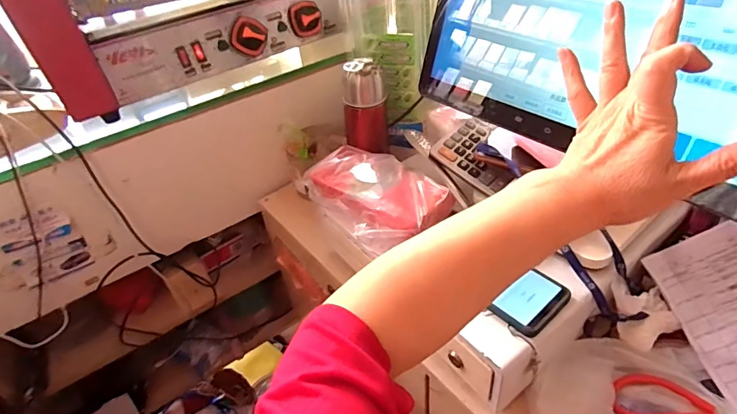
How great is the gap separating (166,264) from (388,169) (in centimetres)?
51.5

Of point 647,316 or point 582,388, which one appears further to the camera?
point 647,316

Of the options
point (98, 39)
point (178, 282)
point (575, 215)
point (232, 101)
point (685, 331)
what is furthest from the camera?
point (178, 282)

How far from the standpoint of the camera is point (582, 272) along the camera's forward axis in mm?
458

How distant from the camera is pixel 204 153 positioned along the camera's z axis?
73.4 centimetres

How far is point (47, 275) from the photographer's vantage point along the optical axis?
66.8 centimetres

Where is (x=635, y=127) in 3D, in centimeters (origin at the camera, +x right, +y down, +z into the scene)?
(18.4, -5.5, 29.6)

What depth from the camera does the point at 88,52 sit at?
0.589 m

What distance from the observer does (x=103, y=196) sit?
656 millimetres

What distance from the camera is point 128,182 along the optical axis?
2.186ft

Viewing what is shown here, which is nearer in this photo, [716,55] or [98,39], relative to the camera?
[716,55]

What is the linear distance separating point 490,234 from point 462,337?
6.51 inches

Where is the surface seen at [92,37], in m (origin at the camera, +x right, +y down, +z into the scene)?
(-0.372, -0.229, 0.587)

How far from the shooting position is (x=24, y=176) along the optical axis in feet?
1.915

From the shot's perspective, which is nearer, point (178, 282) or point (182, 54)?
point (182, 54)

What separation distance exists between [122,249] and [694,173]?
759 millimetres

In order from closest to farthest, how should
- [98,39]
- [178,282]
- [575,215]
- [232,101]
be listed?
[575,215] → [98,39] → [232,101] → [178,282]

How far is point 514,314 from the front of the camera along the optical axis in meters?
0.433

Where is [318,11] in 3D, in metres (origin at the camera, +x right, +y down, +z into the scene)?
(-0.084, -0.333, 0.733)

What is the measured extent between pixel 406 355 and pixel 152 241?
0.571m

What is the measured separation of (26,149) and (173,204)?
21.0 cm

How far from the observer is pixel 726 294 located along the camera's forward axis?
1.482ft

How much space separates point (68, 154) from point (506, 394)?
62.1 cm
